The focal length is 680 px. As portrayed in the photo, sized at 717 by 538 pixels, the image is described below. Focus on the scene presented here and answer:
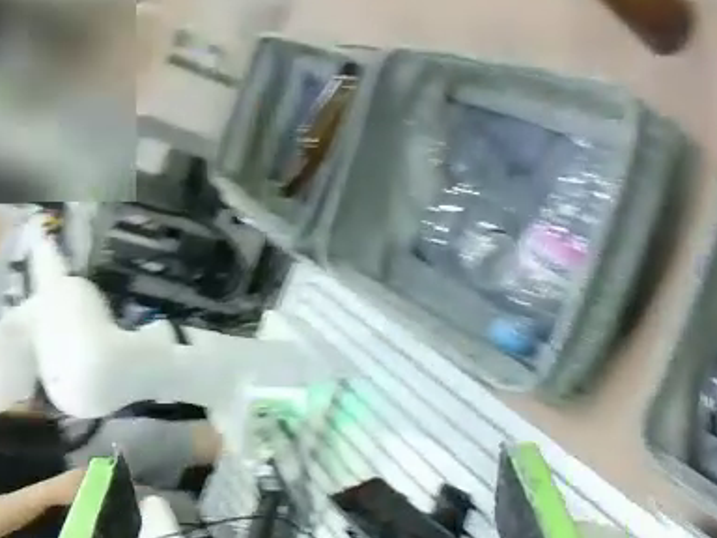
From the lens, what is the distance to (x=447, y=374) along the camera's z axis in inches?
31.27

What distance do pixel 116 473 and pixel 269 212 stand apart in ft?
2.254

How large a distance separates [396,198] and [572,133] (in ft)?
0.653

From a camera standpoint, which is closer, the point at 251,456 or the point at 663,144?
the point at 663,144

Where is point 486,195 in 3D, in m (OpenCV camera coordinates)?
(0.116, -0.067, 0.604)

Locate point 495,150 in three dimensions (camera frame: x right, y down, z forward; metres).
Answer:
(0.126, -0.108, 0.604)

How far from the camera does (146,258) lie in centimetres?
240.7

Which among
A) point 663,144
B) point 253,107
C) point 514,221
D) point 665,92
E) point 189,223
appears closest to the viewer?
point 663,144

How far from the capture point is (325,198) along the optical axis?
698 mm

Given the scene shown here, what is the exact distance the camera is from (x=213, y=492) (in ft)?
3.642

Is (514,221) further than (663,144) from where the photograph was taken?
Yes

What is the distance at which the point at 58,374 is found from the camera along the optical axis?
0.795 m

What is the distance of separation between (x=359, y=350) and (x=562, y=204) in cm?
48.7

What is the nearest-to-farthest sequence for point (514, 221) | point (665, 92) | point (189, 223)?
point (665, 92), point (514, 221), point (189, 223)

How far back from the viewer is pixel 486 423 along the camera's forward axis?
0.731 metres

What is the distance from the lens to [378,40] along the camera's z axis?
2.671 feet

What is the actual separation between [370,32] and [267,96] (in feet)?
0.581

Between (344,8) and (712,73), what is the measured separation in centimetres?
57.7

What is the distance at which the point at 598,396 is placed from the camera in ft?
1.567

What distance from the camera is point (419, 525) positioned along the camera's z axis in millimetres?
672

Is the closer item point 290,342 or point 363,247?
point 363,247

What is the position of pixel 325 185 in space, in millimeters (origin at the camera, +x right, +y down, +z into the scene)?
(-33, -86, 692)

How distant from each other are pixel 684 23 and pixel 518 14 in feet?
0.660
